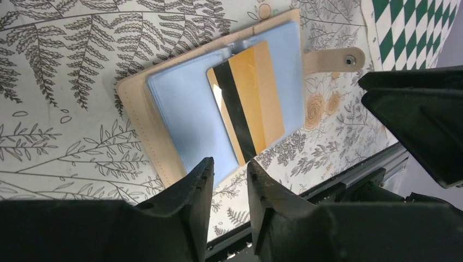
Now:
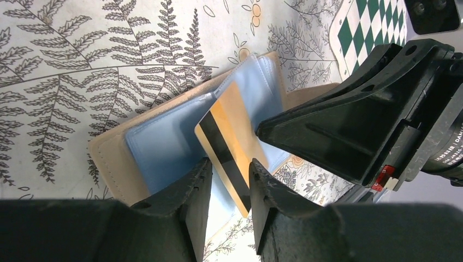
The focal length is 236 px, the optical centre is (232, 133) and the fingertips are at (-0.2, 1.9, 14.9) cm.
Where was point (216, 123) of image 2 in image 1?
[233, 80]
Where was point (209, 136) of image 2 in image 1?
[224, 91]
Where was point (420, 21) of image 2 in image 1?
out of view
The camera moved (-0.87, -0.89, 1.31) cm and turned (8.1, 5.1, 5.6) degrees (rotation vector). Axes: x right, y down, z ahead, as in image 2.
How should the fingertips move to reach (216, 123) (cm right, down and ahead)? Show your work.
Same point in image 1: (233, 80)
Lens distortion: small
Corrected for the turn = (233, 80) rotated by (-8.1, -5.1, -5.6) degrees = (209, 115)
Disparity in y = 115 - 123 = -8 px, too small to triangulate
Depth by eye ≈ 14.7 cm
Right of the camera = (x - centre x) · depth / focal length = (216 - 232) · 14.7 / 236 = -1.0 cm
Down from the camera = (y - centre y) · depth / focal length = (123 - 133) · 14.7 / 236 = -0.6 cm
Offset = (right, down, depth) - fingertips = (-1.0, -0.6, 14.7) - (-0.2, 1.9, 14.9) = (-0.8, -2.5, -0.2) cm
Between the fingers? no
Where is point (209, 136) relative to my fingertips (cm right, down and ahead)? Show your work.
Same point in image 1: (224, 91)
Lens distortion: small
Corrected for the turn = (224, 91) rotated by (-8.1, -5.1, -5.6) degrees = (201, 127)
Disparity in y = 127 - 136 = -9 px, too small to triangulate
Depth by eye ≈ 14.4 cm
Right of the camera = (x - centre x) · depth / focal length = (209 - 232) · 14.4 / 236 = -1.4 cm
Down from the camera = (y - centre y) · depth / focal length = (136 - 133) · 14.4 / 236 = 0.2 cm
Offset = (right, down, depth) - fingertips = (-1.4, 0.2, 14.4) - (-0.2, 1.9, 14.9) = (-1.2, -1.7, -0.5) cm
Between the fingers? maybe
